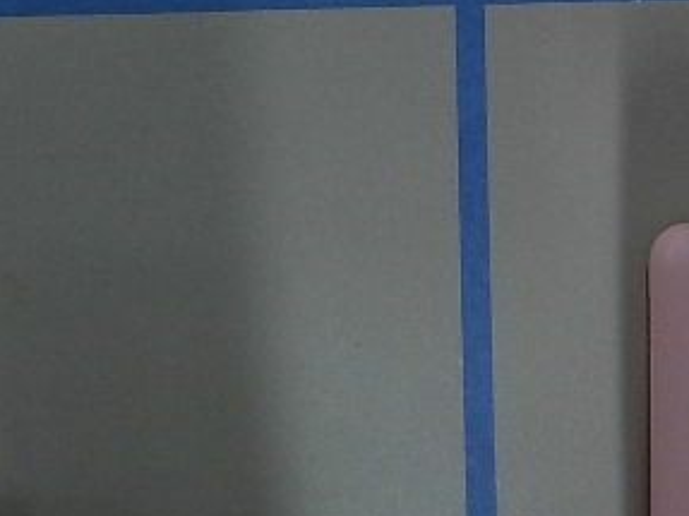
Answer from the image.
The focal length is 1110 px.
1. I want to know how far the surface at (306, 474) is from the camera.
38.0 cm
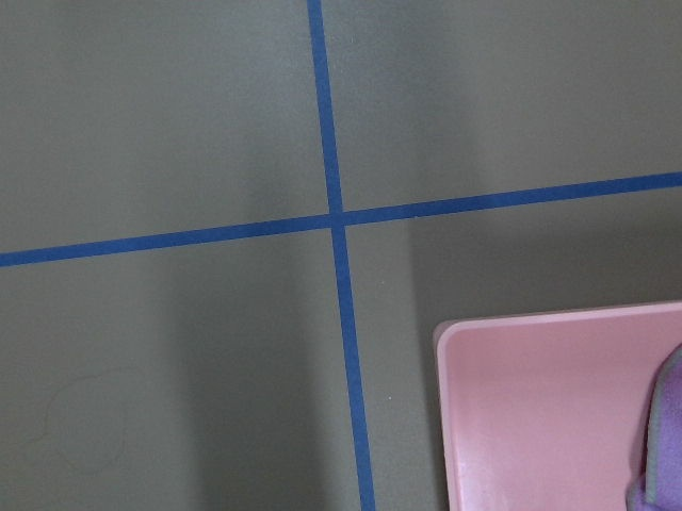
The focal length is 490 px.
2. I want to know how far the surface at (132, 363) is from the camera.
35.7 cm
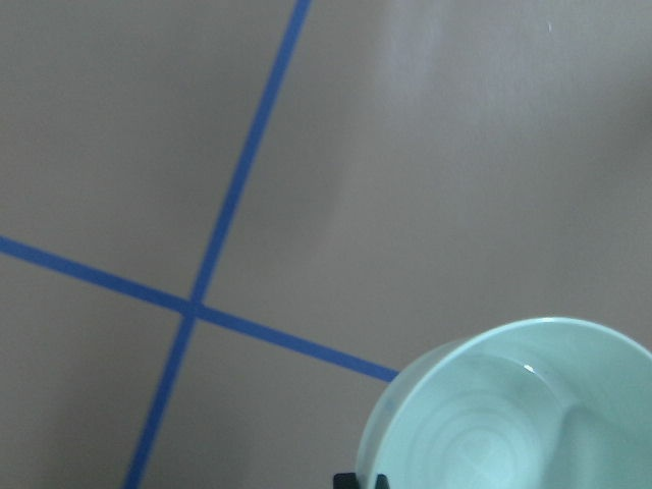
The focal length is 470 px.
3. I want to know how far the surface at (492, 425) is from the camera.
20.9 cm
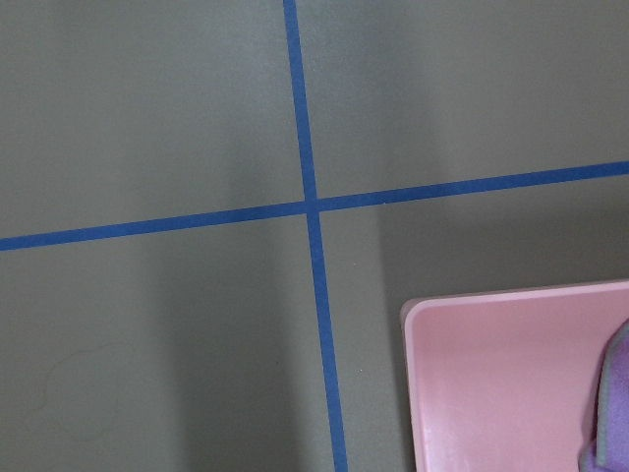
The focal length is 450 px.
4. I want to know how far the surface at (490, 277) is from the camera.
34.2 cm
